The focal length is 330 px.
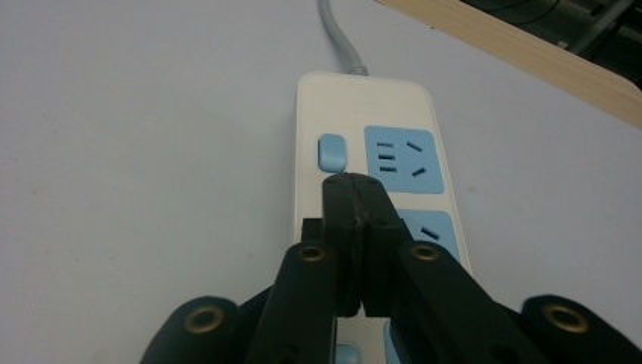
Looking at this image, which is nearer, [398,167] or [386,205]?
[386,205]

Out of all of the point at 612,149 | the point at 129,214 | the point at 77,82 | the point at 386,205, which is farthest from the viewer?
the point at 612,149

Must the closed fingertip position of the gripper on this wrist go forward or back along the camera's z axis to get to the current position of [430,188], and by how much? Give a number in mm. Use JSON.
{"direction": "forward", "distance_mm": 30}

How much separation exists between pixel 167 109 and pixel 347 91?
0.10 meters

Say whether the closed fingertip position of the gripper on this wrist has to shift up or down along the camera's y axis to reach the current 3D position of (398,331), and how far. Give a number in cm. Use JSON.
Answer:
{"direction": "down", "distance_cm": 2.6}

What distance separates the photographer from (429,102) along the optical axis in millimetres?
170

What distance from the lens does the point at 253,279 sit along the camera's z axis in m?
0.14

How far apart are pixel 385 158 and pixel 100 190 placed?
131mm

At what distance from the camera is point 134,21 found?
0.678ft

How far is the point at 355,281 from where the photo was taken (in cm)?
8.1

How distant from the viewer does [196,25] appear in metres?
0.21

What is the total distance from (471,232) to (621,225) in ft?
0.32

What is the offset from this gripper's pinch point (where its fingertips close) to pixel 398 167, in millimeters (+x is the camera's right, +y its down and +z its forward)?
(26, -13, 34)

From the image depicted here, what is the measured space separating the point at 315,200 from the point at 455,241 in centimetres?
5.8

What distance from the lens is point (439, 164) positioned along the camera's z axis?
0.495ft

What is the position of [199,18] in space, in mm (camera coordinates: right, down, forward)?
(-80, -108, 217)

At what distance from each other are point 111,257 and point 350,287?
0.365 ft

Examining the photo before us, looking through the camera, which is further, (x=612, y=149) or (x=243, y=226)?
(x=612, y=149)

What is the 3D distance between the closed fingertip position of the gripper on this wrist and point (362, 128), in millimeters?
54

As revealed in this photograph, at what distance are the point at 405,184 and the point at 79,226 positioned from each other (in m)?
0.14

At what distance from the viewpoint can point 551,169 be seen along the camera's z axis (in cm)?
20.1

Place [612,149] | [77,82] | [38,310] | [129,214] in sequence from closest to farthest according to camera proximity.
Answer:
[38,310], [129,214], [77,82], [612,149]

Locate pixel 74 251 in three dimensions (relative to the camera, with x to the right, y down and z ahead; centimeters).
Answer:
(-10.3, 2.9, 13.7)

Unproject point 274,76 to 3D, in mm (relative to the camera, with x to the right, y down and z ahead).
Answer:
(-28, -65, 203)

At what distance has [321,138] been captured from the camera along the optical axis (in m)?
0.14

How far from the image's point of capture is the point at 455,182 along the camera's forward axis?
0.603 feet

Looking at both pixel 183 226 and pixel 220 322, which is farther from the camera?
pixel 183 226
